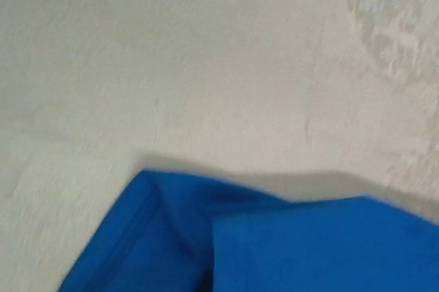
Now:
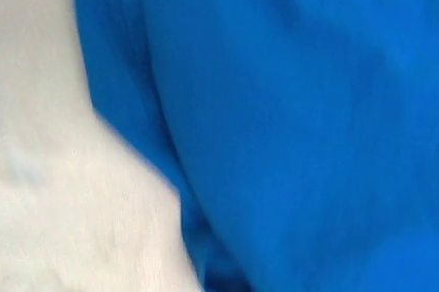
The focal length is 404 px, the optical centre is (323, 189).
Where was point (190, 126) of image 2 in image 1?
out of view
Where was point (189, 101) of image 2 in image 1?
out of view
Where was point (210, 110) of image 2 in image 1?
out of view
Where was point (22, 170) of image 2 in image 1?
out of view
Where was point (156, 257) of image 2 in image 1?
out of view
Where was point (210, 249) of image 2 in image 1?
out of view
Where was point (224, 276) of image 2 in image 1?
out of view
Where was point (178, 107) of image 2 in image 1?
out of view
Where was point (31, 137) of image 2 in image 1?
out of view
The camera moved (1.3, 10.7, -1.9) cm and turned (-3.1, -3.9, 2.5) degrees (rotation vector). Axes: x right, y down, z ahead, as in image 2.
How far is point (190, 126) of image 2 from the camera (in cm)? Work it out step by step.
Match in image 1: out of view, so can't triangulate
Depth by eye ≈ 21.9 cm
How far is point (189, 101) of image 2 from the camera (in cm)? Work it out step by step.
Match in image 1: out of view, so can't triangulate
Depth by eye ≈ 22.0 cm
